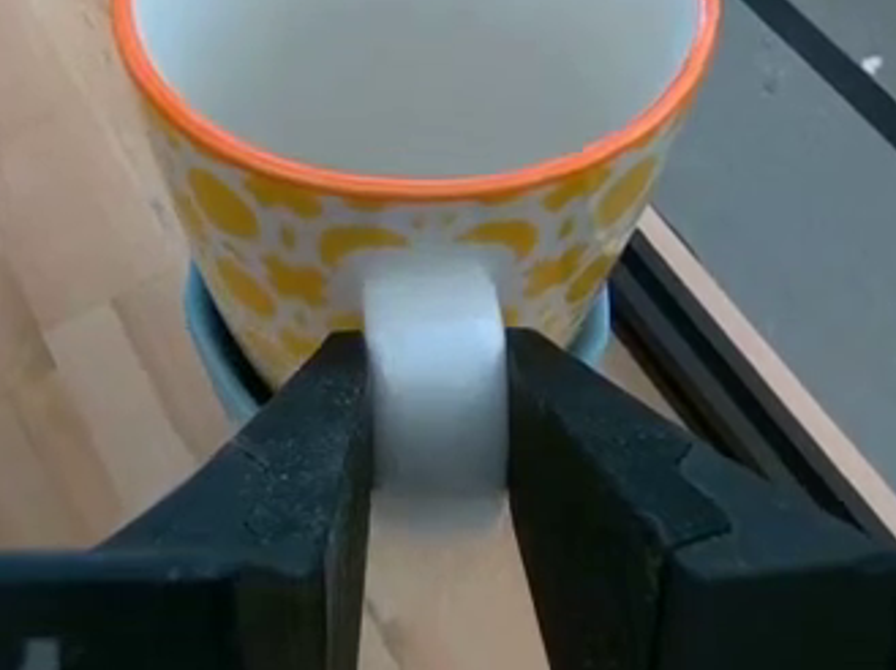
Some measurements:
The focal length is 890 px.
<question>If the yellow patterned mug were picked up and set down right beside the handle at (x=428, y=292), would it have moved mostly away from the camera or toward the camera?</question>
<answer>toward the camera</answer>
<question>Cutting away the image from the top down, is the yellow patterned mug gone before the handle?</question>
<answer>yes</answer>
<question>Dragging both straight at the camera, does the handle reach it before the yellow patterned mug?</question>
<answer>yes</answer>
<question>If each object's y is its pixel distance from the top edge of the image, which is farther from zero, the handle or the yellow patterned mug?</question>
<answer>the handle</answer>
